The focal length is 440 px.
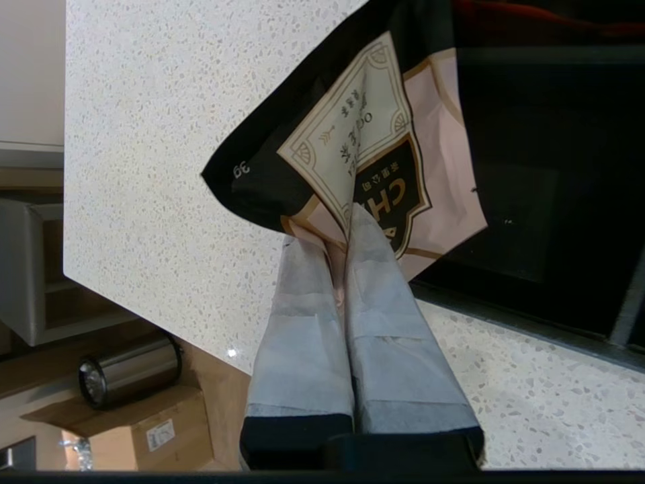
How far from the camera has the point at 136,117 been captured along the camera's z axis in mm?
340

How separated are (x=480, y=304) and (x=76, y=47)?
0.394 meters

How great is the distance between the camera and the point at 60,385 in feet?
5.756

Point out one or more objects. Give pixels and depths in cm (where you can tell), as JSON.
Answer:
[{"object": "white speckled counter", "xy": [143, 135], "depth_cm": 33.7}, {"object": "kettle tray", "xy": [566, 202], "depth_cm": 18.6}, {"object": "pale-pink tea sachet", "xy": [439, 169]}]

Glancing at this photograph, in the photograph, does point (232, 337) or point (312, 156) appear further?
point (232, 337)

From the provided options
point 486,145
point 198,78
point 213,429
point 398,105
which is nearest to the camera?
point 398,105

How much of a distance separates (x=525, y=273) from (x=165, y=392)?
174.4cm

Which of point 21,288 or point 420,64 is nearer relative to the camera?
point 420,64

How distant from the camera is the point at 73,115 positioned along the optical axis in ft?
1.293

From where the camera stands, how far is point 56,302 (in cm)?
159.3

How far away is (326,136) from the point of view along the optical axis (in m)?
0.110

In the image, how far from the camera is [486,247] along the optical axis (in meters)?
0.206

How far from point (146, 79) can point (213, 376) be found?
1.424m

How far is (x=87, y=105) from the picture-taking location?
37.7 cm

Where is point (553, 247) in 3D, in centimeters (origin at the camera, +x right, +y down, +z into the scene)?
(9.7, 0.2, 19.1)

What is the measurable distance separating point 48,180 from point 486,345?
188.2cm

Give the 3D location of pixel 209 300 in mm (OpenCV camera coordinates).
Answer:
(-83, 42, 318)

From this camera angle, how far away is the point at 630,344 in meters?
0.179
